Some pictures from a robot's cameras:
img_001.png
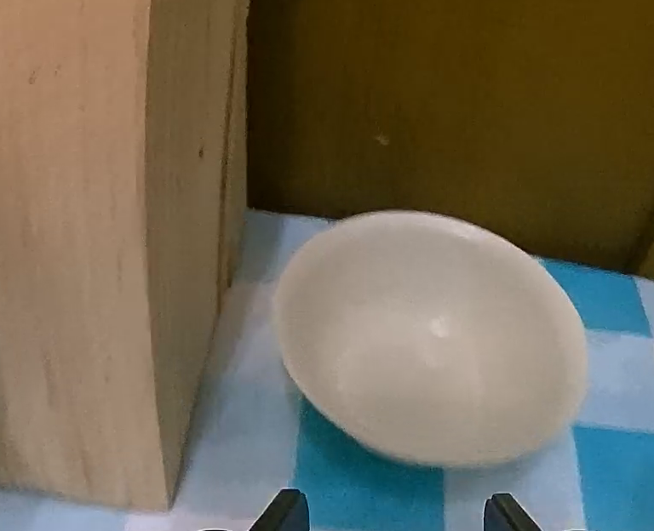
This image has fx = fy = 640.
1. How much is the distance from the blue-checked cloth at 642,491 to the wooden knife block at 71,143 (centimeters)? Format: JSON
{"estimate_cm": 24.1}
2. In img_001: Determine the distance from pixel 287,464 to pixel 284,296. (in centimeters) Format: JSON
{"estimate_cm": 6.2}
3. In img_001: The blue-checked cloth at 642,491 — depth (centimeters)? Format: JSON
{"estimate_cm": 22.8}
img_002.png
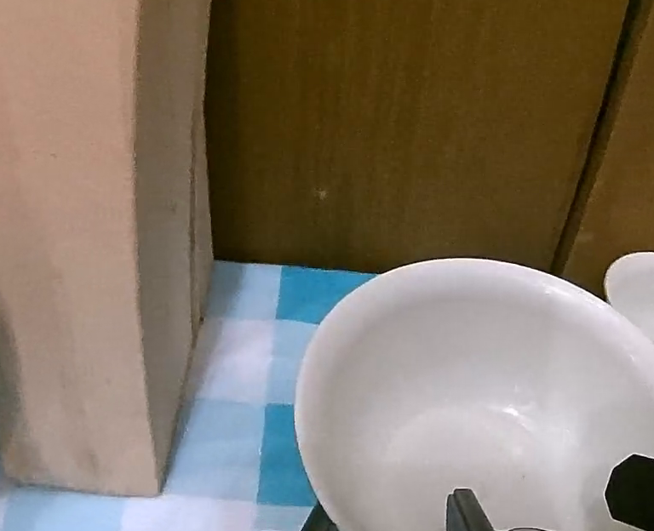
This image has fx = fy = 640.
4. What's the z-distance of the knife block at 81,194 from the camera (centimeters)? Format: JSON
{"estimate_cm": 19.5}
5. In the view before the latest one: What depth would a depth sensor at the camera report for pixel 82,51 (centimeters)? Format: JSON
{"estimate_cm": 12.6}
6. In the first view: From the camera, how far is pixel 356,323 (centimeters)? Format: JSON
{"estimate_cm": 26.0}
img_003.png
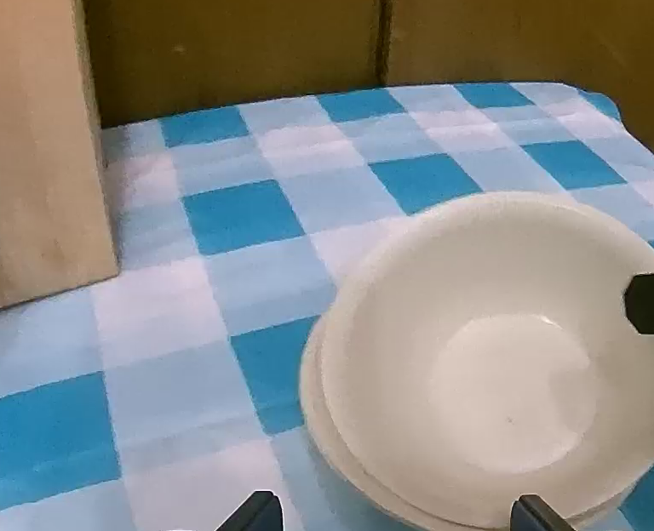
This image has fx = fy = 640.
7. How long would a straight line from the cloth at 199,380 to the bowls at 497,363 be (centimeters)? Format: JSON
{"estimate_cm": 12.2}
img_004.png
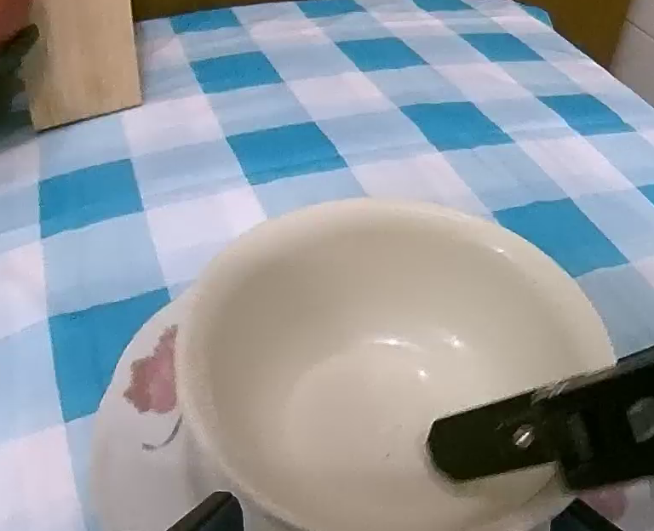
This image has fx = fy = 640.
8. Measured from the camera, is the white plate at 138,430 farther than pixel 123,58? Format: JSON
{"estimate": false}
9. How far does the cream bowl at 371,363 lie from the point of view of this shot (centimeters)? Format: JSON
{"estimate_cm": 18.3}
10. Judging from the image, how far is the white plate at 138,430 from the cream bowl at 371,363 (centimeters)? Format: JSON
{"estimate_cm": 7.7}
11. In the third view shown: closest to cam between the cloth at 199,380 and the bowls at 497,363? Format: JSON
{"estimate": "bowls"}
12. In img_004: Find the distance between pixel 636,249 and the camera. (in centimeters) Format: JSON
{"estimate_cm": 31.9}
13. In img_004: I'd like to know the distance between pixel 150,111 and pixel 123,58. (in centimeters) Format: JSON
{"estimate_cm": 4.0}
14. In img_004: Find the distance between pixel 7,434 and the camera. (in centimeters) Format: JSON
{"estimate_cm": 22.5}
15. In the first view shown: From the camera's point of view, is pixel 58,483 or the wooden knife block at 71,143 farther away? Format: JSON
{"estimate": "pixel 58,483"}
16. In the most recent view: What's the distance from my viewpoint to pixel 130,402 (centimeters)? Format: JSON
{"estimate_cm": 19.9}
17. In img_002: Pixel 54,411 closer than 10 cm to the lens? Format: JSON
{"estimate": false}
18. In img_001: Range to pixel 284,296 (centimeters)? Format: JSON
{"estimate_cm": 22.5}
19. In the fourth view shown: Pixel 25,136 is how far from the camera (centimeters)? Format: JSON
{"estimate_cm": 37.6}
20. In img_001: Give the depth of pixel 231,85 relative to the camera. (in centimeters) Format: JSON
{"estimate_cm": 22.2}
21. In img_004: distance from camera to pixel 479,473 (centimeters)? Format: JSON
{"estimate_cm": 14.7}
